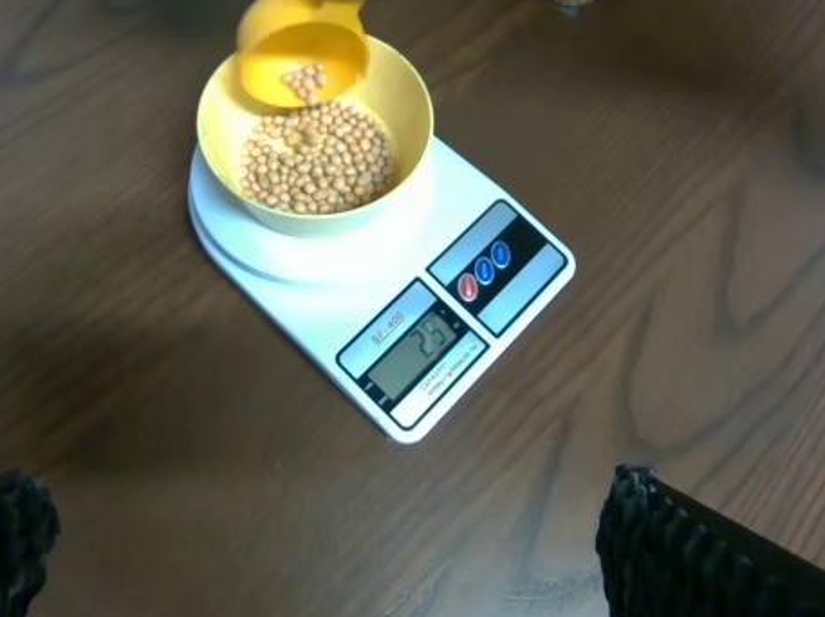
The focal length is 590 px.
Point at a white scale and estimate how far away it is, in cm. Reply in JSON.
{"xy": [405, 300], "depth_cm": 32.3}
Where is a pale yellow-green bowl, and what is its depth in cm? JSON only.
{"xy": [392, 94], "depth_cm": 31.8}
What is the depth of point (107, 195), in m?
0.374
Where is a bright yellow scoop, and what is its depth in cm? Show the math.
Location: (300, 27)
Opposite edges: (239, 46), (367, 46)
Apparent size = 367 − 239 = 128 px
Physical size ≈ 6.2 cm
Depth = focal length × physical size ÷ apparent size = 590 × 6.2 ÷ 128 = 28.6 cm
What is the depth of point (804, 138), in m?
0.389
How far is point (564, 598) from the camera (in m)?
0.286
